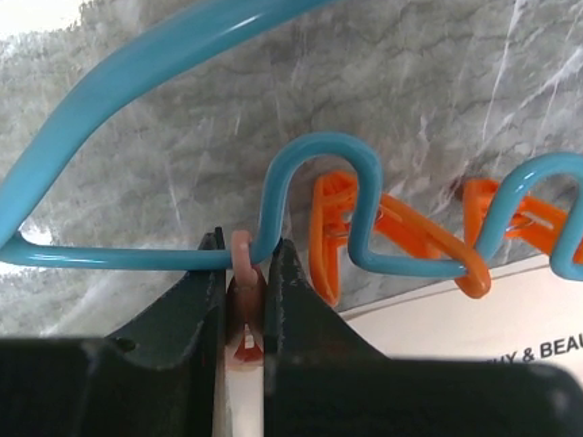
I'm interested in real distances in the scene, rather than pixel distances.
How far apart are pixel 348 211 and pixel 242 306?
3.53 inches

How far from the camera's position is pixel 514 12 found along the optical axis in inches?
7.16

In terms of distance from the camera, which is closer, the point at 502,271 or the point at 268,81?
the point at 268,81

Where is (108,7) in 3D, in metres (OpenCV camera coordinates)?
(-0.053, -0.061, 0.147)

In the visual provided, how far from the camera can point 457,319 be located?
0.216 metres

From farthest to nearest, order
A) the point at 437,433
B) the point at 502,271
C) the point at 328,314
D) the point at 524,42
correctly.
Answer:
1. the point at 502,271
2. the point at 524,42
3. the point at 328,314
4. the point at 437,433

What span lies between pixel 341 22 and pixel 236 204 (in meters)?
0.069

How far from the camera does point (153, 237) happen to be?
173 mm

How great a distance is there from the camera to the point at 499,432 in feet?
0.104

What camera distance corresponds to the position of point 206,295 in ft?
0.328

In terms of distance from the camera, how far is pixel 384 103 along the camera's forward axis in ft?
0.589

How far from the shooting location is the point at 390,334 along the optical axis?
208mm

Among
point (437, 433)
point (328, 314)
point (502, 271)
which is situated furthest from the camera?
point (502, 271)

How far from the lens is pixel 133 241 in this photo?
6.75 inches

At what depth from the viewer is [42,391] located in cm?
3.2

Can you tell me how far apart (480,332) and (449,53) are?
11.3 cm

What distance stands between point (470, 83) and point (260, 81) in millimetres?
76

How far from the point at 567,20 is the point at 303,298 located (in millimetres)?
158

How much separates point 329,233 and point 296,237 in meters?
0.016

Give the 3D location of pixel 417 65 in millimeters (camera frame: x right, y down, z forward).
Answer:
(43, -52, 178)

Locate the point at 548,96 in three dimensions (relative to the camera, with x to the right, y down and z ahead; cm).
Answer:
(9.6, -4.6, 19.7)

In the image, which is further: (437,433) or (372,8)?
(372,8)

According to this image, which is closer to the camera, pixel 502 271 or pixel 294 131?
pixel 294 131
